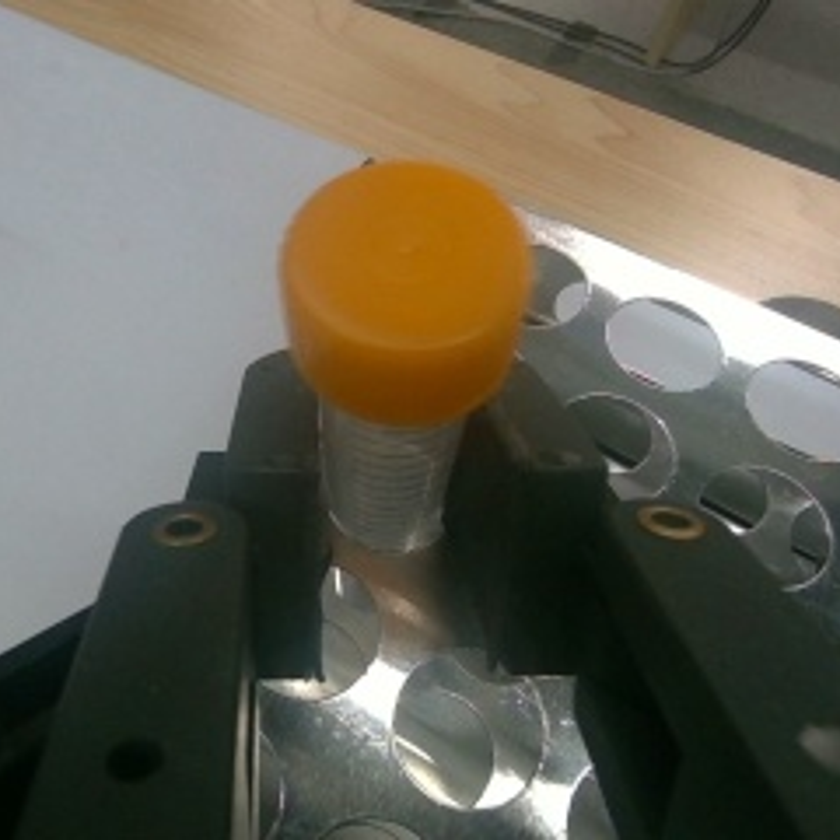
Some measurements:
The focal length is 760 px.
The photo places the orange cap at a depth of 5 cm.
